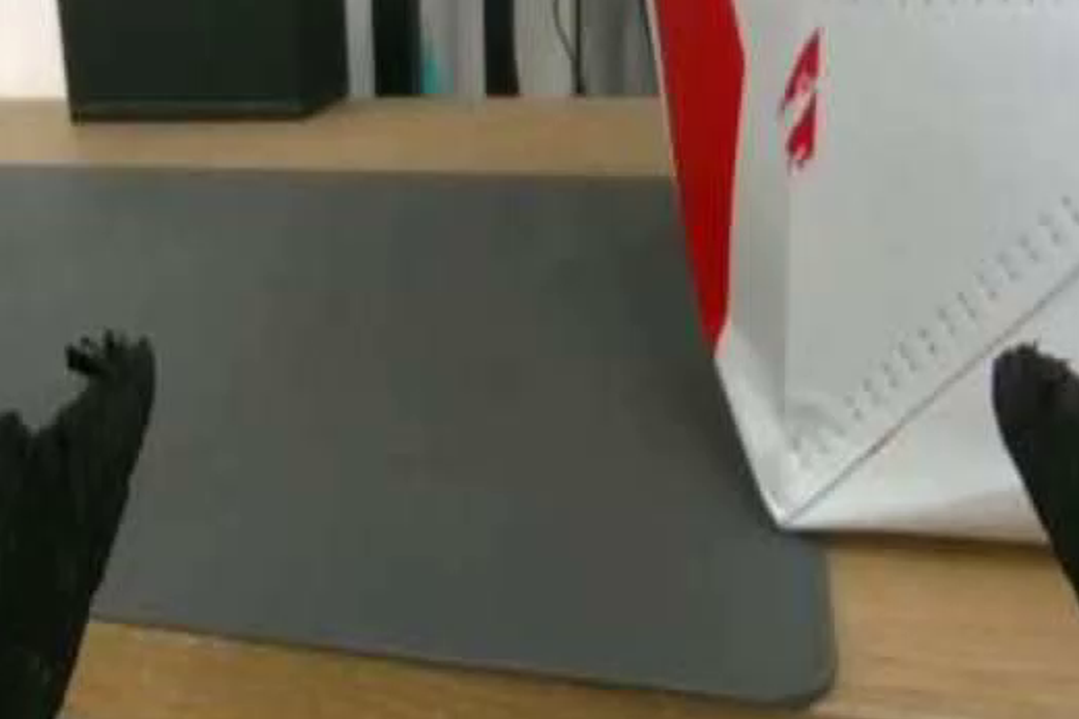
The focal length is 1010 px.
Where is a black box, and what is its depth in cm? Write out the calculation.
Location: (172, 36)
Opposite edges: (62, 43), (345, 30)
Apparent size = sqrt((345 - 62)^2 + (43 - 30)^2) = 283 px
Physical size: about 22.5 cm
Distance = focal length * physical size / apparent size = 1010 * 22.5 / 283 = 80.3 cm
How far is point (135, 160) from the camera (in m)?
0.690
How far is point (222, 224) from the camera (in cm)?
53.6
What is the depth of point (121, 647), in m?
0.243
